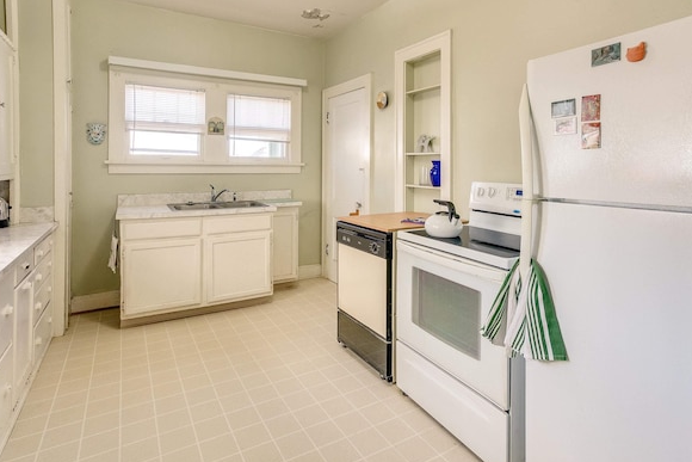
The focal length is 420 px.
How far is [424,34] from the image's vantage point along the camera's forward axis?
128 inches

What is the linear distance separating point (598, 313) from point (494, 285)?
46 centimetres

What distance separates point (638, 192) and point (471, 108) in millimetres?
1815

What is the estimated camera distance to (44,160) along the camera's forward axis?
3.17m

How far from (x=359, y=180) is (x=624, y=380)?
326cm

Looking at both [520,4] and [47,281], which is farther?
[47,281]

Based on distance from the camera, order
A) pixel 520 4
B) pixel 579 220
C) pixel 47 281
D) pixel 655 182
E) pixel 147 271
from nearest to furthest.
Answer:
pixel 655 182 < pixel 579 220 < pixel 520 4 < pixel 47 281 < pixel 147 271

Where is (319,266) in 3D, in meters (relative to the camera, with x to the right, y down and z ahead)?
(-0.32, 0.44, 5.07)

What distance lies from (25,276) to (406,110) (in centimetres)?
282

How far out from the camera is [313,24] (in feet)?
14.1

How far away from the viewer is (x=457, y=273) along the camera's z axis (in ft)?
6.25

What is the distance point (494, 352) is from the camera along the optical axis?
5.64ft

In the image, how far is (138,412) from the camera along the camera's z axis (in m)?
2.24

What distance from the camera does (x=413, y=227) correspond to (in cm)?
254

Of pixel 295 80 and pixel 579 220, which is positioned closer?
pixel 579 220

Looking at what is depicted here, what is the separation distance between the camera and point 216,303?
3.76m

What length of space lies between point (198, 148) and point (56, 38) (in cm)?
141

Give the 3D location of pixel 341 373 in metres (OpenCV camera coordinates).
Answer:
(-0.03, 0.92, 2.68)

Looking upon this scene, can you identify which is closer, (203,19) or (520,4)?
(520,4)

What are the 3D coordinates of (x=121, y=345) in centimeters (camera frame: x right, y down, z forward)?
(-167, 85, 313)

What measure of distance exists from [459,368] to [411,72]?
2.52 m

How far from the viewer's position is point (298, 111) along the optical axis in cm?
473

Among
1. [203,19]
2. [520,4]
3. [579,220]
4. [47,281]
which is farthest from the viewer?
[203,19]
